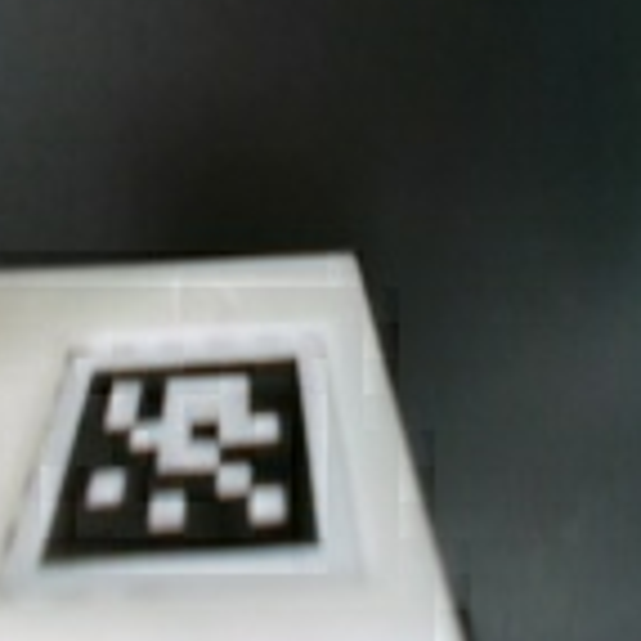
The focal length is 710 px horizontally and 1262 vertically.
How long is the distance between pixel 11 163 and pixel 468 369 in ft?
0.229

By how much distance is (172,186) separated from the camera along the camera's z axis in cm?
10.2

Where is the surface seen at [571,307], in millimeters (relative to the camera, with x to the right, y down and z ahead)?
(37, -1, 109)

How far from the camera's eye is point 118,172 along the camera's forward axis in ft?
0.330

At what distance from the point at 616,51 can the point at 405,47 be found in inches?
1.16

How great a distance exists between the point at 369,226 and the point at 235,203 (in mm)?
20

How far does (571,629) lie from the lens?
118 millimetres

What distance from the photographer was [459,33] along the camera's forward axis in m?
0.101

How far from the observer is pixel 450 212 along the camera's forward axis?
0.345 ft

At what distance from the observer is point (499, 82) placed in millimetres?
102

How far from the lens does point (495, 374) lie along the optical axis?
11.0 cm

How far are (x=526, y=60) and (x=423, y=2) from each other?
0.015 meters

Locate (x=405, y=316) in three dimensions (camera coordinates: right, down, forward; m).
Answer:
(0.013, 0.000, 0.107)

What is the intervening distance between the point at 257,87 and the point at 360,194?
0.69 inches

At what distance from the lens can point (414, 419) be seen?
110 millimetres

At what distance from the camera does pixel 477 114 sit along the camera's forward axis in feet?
0.338

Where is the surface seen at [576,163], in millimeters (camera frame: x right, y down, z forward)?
(37, -13, 105)

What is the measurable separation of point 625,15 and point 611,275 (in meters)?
0.021
